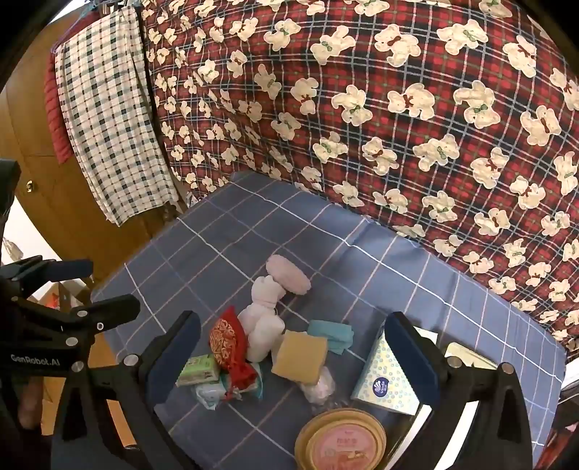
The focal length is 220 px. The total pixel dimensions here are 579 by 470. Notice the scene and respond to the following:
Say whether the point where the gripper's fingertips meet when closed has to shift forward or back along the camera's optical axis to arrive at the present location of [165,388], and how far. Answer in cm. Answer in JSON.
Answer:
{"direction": "back", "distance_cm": 6.4}

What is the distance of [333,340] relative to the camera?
31.6 centimetres

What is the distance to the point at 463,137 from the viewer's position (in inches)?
8.78

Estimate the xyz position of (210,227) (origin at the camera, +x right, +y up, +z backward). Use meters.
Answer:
(-0.188, 0.049, -0.485)

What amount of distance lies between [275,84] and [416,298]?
50.1cm

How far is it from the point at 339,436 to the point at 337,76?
52.0 centimetres

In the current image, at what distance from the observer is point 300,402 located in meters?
0.27

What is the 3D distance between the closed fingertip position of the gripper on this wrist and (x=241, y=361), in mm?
185

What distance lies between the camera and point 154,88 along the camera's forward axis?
563 millimetres

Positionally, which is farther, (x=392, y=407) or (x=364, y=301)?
(x=364, y=301)

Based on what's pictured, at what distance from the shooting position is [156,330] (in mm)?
328

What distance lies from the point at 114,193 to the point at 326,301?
99.6cm

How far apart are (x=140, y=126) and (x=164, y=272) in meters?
0.67

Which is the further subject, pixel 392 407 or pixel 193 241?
pixel 193 241

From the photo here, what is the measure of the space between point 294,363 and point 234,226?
33.4 centimetres

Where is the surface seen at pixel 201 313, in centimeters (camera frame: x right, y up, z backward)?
(-16.0, -11.4, -35.5)

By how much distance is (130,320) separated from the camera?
116 mm

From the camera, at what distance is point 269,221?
494 mm

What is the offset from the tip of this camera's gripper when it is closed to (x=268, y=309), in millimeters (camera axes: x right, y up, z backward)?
(-36, -53, -189)

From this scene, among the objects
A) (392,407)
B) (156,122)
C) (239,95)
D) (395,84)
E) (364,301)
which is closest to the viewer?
(392,407)

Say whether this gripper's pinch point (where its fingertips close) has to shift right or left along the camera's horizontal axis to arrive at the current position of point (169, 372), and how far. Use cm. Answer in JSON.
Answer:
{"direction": "left", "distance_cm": 5.2}

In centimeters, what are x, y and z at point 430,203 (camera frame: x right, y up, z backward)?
(25.5, 8.4, -34.5)

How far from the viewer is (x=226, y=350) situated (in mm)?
267

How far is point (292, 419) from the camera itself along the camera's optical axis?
0.25 m

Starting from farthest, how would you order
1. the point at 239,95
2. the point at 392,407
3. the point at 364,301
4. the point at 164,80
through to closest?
the point at 164,80 → the point at 239,95 → the point at 364,301 → the point at 392,407

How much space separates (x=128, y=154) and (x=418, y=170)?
39.34 inches
